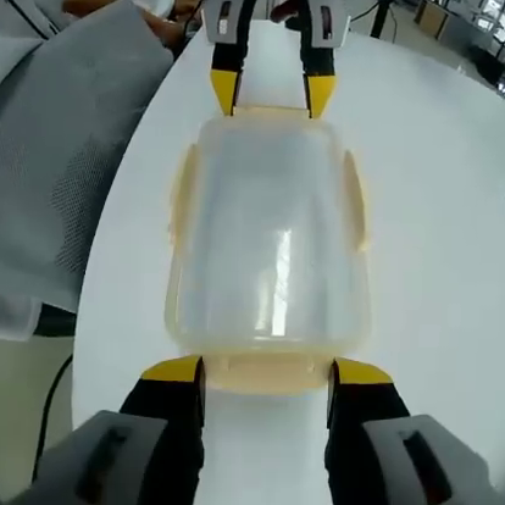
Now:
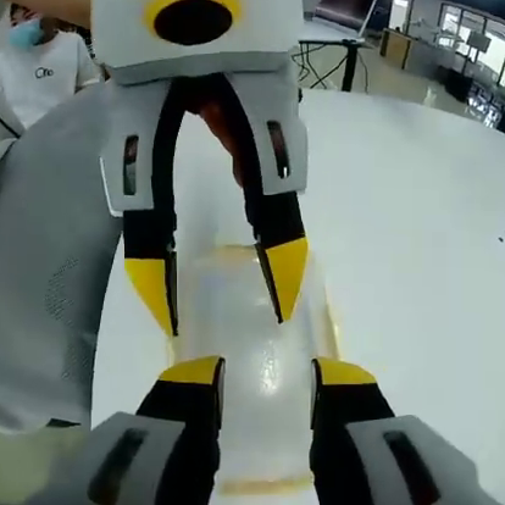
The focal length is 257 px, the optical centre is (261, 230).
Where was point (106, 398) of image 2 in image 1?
[98, 276]
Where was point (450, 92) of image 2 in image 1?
[481, 72]
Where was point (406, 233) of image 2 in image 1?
[417, 158]
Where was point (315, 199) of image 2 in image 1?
[332, 111]
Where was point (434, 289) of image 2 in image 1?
[440, 214]
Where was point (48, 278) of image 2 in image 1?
[60, 158]
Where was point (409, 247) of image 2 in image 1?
[419, 169]
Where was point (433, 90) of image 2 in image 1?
[464, 67]
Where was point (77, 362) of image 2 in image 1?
[75, 243]
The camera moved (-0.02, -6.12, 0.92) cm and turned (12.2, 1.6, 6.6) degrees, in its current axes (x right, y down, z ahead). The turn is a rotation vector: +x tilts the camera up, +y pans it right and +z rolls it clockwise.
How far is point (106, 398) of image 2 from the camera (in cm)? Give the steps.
In image 1: (98, 276)
Lens distortion: too large to triangulate
Depth by eye ~ 17.9 cm
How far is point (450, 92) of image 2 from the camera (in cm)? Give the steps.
In image 1: (481, 72)
Lens distortion: too large to triangulate
Depth by eye ~ 319.8 cm
